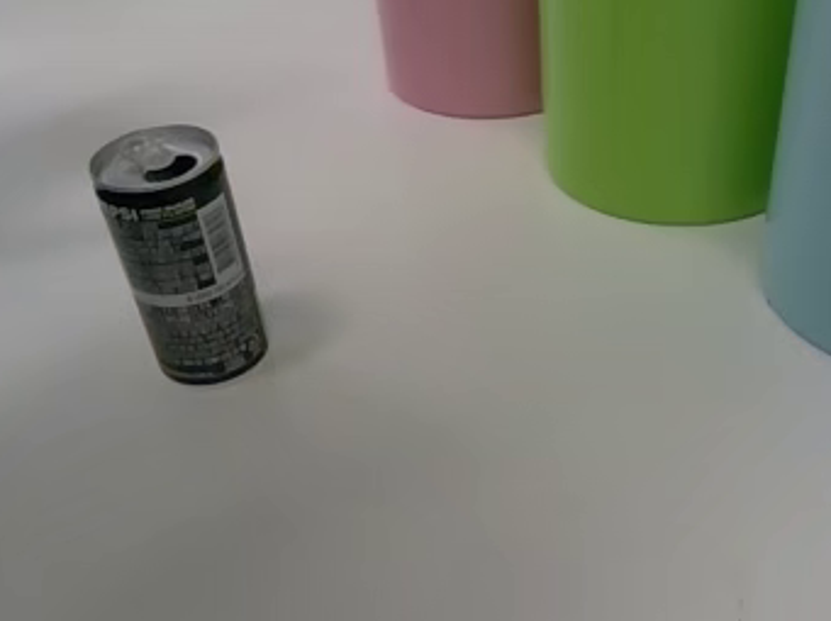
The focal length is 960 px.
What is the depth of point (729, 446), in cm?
37.7
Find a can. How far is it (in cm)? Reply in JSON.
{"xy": [171, 213], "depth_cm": 36.3}
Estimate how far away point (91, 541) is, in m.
0.356
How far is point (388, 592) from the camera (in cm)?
33.3
